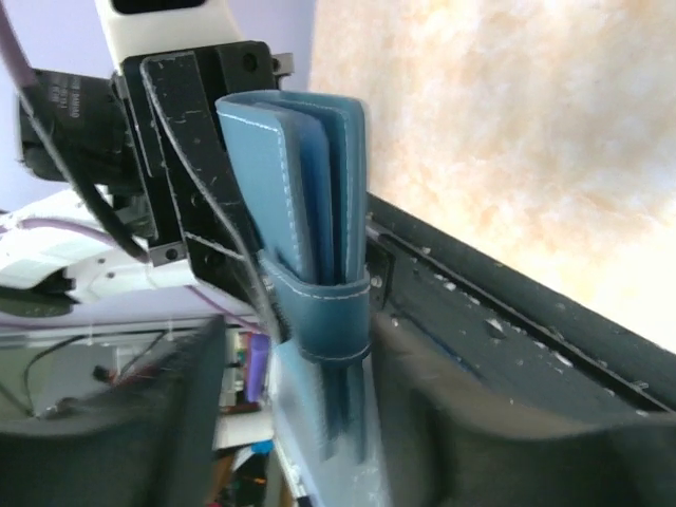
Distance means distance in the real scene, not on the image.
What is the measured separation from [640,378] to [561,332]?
57 millimetres

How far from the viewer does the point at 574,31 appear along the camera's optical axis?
0.299m

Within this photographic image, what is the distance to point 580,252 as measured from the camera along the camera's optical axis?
301 mm

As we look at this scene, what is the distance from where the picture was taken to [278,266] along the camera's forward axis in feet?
0.412

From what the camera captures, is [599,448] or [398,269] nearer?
[599,448]

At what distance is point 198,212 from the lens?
0.203 m

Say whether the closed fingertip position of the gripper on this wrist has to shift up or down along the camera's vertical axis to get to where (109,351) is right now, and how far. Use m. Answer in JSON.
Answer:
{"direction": "down", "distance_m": 0.159}

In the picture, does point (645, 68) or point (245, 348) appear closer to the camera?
point (645, 68)

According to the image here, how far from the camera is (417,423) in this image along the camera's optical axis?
8.1 cm

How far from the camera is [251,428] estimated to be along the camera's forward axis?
0.983 metres

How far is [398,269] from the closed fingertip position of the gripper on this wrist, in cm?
36.2

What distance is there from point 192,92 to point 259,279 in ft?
0.266

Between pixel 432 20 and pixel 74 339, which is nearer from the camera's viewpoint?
pixel 432 20

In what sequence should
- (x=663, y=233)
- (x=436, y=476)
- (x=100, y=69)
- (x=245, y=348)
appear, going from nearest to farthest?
(x=436, y=476) → (x=663, y=233) → (x=100, y=69) → (x=245, y=348)

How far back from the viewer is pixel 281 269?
0.403 feet

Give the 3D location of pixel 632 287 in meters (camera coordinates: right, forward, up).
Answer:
(0.169, 0.270, -0.020)

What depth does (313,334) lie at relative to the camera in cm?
11.4

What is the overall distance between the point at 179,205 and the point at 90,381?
782mm

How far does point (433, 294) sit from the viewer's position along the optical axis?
0.447 meters

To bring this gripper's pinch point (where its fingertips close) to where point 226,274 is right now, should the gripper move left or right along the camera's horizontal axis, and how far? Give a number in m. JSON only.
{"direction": "left", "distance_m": 0.038}

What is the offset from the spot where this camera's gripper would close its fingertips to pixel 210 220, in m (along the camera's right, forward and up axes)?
(-0.045, 0.056, 0.037)

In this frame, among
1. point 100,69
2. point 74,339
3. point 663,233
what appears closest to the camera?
point 663,233

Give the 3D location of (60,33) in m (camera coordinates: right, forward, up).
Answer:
(-0.400, 0.631, 0.318)

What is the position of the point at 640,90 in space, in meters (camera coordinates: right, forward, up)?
(0.168, 0.262, 0.091)

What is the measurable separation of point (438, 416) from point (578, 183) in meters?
0.276

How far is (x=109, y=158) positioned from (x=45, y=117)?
3.8 centimetres

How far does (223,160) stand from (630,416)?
0.879 feet
